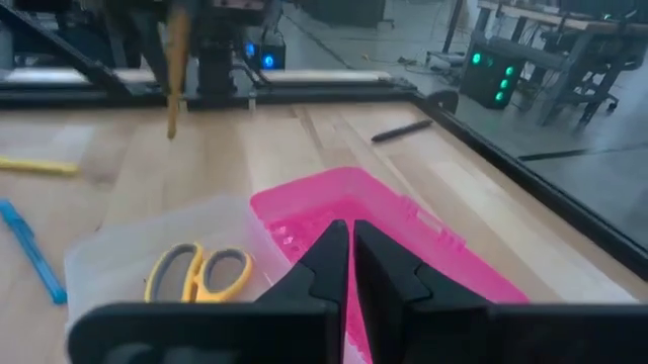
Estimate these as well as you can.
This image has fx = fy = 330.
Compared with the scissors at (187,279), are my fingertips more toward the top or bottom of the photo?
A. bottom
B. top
B

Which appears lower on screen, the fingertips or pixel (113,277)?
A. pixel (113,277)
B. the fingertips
A

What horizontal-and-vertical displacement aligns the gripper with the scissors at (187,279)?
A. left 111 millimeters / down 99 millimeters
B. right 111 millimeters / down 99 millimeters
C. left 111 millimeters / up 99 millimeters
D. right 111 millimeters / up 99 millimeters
A

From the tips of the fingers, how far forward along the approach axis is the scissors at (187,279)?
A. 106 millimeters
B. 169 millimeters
A

